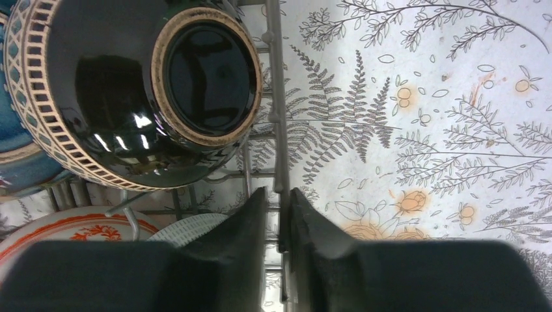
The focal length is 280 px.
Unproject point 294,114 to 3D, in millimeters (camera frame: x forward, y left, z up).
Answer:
(198, -11, 31)

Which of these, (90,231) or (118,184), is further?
(90,231)

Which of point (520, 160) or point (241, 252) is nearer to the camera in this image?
point (241, 252)

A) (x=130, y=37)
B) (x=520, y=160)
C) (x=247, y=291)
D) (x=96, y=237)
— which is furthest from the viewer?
(x=520, y=160)

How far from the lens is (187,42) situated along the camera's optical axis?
10.2 centimetres

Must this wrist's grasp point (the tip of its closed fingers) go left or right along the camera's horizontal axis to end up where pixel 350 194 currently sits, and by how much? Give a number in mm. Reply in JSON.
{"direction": "right", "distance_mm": 56}

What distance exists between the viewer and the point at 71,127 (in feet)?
0.324

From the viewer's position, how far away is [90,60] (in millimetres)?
95

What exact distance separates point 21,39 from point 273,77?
0.125 metres

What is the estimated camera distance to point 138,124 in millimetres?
105

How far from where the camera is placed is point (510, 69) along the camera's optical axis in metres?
0.184

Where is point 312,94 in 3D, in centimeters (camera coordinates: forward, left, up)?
(19.3, -2.3, 4.4)

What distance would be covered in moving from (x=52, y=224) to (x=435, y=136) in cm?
25.7

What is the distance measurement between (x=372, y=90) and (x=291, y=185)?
3.52 inches

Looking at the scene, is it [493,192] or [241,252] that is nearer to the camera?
[241,252]

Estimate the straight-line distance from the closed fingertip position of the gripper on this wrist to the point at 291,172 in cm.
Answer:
6.4

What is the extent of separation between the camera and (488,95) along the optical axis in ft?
0.623

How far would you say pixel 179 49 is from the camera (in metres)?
0.102

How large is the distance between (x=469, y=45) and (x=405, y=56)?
41mm

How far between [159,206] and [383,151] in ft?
0.577

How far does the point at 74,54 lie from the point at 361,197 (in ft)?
0.631

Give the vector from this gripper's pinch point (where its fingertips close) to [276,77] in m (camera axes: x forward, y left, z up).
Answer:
(0.037, 0.000, 0.072)

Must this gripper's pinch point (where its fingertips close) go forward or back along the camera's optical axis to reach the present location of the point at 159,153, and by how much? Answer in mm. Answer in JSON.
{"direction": "back", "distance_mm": 36}

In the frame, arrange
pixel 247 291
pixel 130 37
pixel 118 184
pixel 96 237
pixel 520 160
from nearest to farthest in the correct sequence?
1. pixel 247 291
2. pixel 130 37
3. pixel 118 184
4. pixel 96 237
5. pixel 520 160

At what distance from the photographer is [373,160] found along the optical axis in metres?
0.207

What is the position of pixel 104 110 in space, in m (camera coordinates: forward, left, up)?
(0.100, 0.062, 0.017)

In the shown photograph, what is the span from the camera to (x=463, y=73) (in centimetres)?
18.6
